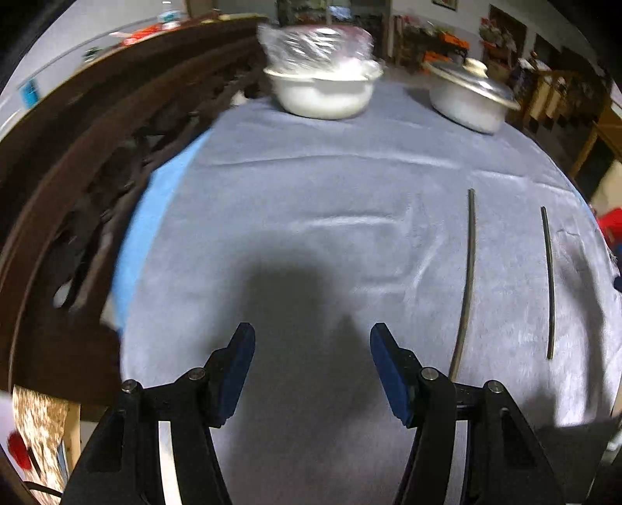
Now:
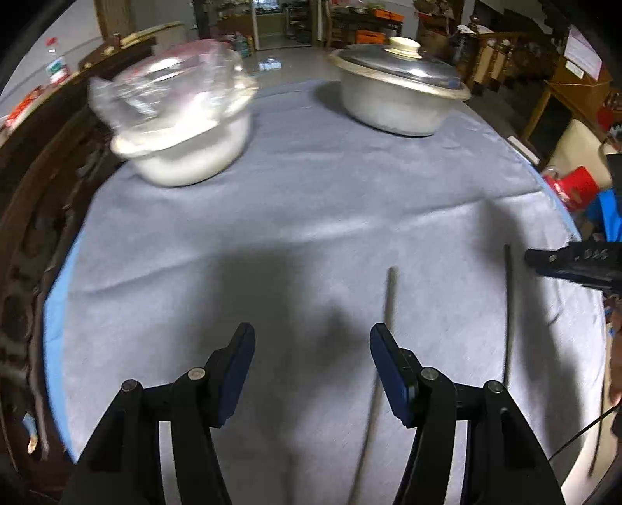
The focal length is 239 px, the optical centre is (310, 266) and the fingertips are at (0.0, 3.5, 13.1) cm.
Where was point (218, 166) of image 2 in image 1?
[350, 111]
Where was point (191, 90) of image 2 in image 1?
[347, 53]
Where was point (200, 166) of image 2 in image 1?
[339, 106]
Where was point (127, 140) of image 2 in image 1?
[292, 69]
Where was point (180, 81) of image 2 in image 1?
[341, 45]
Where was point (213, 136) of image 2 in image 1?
[355, 88]
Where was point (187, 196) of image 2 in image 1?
[323, 125]
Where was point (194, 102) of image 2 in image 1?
[350, 61]
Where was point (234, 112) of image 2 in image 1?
[371, 78]
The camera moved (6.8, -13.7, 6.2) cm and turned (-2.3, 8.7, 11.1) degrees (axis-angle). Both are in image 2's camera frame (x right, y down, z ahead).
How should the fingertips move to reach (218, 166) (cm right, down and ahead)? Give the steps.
In image 1: (350, 111)
Lens distortion: too large to triangulate
Estimated depth ≈ 23.7 cm
Right of the camera ≈ -10.4 cm
Down from the camera ≈ -11.2 cm
From the fingertips = (right, down, depth) − fingertips = (-10.4, -11.2, 23.7) − (0.0, 3.5, 13.1) = (-10.4, -14.7, 10.6) cm
Between the fingers? no
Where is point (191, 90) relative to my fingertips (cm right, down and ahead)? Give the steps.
In image 1: (347, 53)
Lens distortion: too large to triangulate
Estimated depth ≈ 14.9 cm
Right of the camera ≈ -10.6 cm
Down from the camera ≈ -15.7 cm
From the fingertips = (right, down, depth) − fingertips = (-10.6, -15.7, 14.9) − (0.0, 3.5, 13.1) = (-10.6, -19.2, 1.8) cm
Between the fingers? no
